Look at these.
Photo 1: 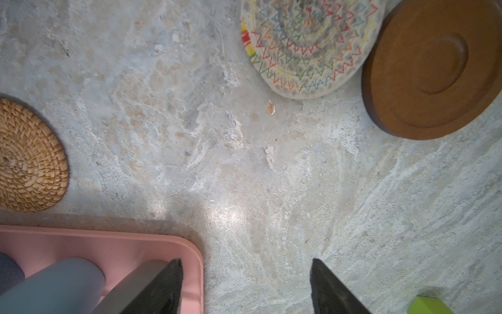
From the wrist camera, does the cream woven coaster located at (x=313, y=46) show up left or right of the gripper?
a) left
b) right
b)
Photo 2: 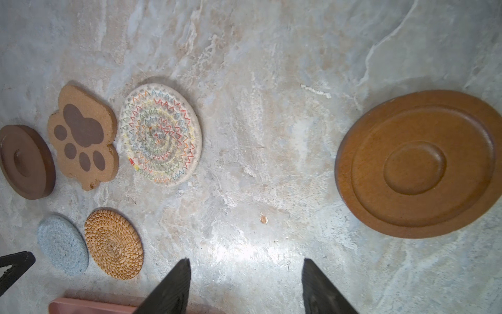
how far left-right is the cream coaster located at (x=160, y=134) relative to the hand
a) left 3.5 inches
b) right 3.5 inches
a)
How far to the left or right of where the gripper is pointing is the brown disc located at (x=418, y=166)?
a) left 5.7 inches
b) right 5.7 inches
b)
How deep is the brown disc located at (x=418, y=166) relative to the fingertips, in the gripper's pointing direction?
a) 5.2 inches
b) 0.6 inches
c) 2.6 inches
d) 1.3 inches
c)
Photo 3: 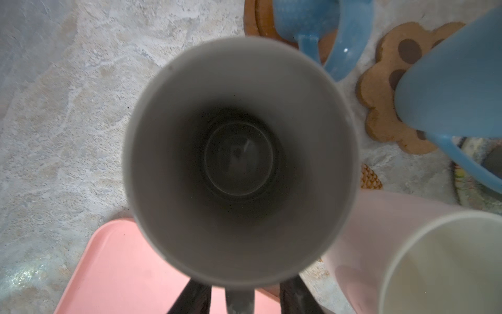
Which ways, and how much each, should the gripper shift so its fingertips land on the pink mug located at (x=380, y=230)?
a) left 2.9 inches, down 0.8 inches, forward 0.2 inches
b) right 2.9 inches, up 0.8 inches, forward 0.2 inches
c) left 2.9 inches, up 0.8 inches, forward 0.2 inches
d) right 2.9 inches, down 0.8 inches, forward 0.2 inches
b)
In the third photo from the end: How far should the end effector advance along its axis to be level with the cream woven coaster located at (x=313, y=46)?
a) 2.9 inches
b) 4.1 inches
b)
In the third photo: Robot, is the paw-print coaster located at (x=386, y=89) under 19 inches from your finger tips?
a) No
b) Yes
b)
